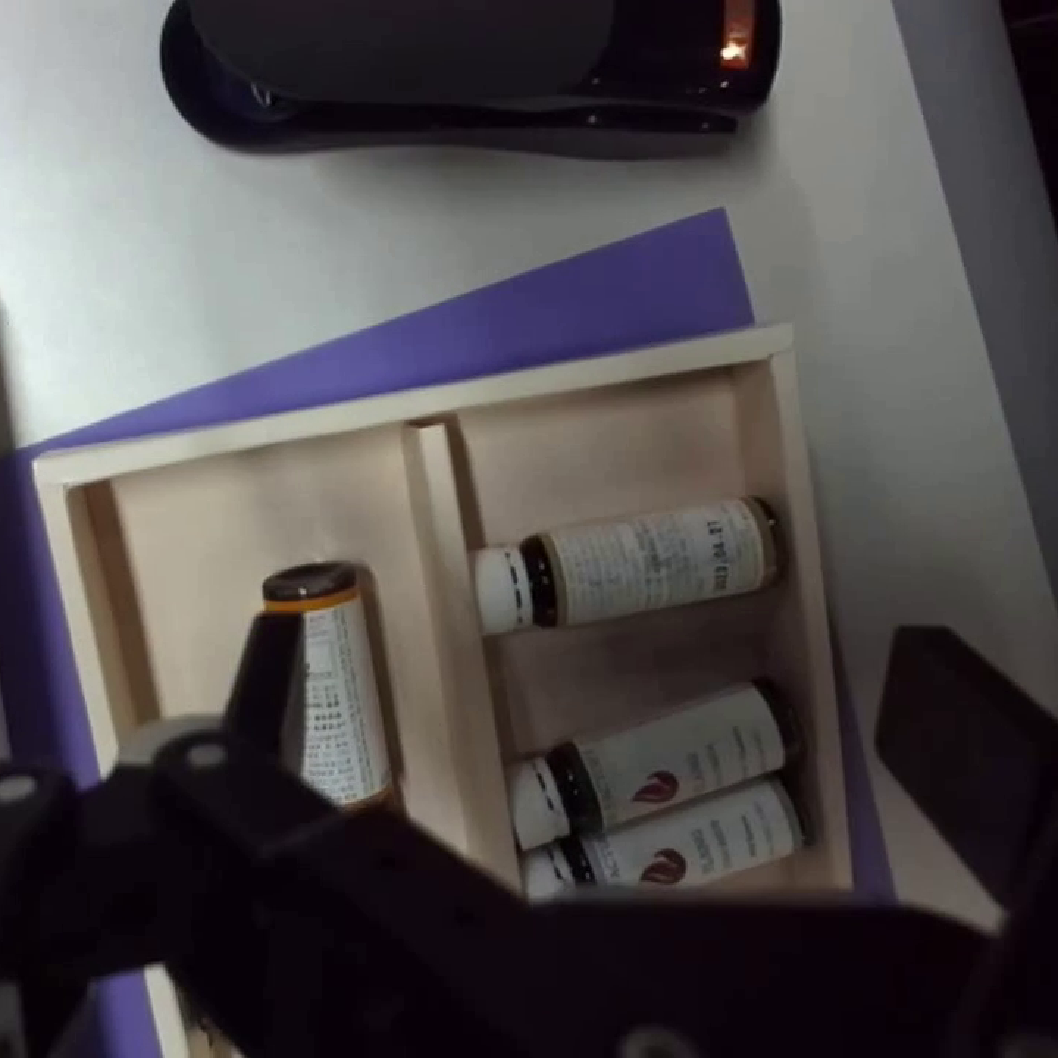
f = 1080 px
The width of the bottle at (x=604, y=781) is 21mm.
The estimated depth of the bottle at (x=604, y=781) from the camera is 276mm.
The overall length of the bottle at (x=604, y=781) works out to 77mm.
